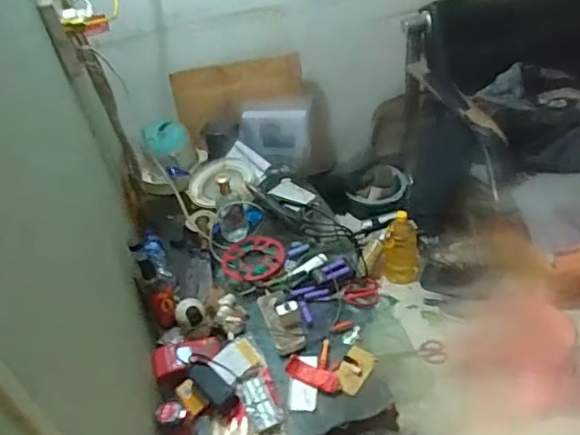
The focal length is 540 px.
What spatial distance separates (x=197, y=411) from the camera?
1224mm

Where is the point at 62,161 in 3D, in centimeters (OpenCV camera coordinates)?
(-49.5, -12.2, 116.9)

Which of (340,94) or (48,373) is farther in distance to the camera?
(340,94)

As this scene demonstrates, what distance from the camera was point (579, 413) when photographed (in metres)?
1.455

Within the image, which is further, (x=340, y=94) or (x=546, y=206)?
(x=340, y=94)

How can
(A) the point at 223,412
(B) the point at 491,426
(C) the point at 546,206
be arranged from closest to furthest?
(A) the point at 223,412 → (B) the point at 491,426 → (C) the point at 546,206

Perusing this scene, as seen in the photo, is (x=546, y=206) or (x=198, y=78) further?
(x=198, y=78)

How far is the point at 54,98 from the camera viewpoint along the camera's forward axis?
1134 mm

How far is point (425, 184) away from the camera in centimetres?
213.1

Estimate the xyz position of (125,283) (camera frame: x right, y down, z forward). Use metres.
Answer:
(-0.420, 0.168, 1.389)

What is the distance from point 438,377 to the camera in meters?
1.570

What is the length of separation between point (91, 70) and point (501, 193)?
123.0 cm

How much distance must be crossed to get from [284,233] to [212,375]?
0.552m

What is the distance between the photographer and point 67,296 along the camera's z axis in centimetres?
122.4

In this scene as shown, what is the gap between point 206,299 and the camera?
1392mm

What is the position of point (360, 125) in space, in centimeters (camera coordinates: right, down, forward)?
(28.3, -37.3, 219.1)

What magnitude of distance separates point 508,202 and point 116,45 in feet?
4.252

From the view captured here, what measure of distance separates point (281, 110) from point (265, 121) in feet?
0.285

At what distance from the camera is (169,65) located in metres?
1.800

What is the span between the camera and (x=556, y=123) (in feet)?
5.335

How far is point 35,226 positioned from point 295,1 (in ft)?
3.956

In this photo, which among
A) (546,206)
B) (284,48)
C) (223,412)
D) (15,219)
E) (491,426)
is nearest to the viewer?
(15,219)

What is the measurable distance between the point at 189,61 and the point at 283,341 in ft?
3.366
